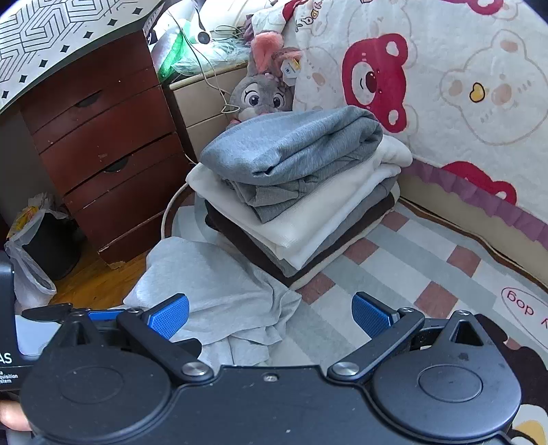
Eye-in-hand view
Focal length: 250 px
> Give the depth of pixel (265, 242) relative to the camera.
The camera's distance to pixel (265, 242) comes out to 35.7 cm.
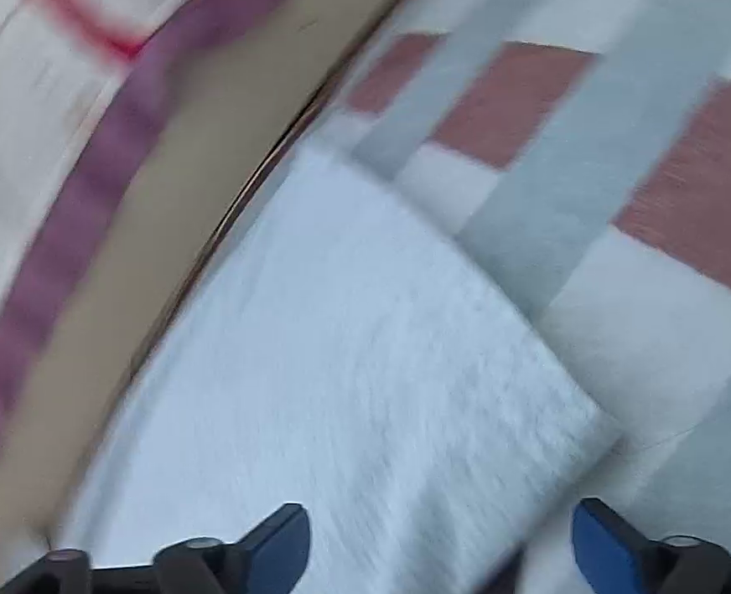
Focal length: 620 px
> Give the depth of pixel (102, 253) relative to the camera.
The camera's distance to pixel (102, 253) comes out to 43.6 cm.
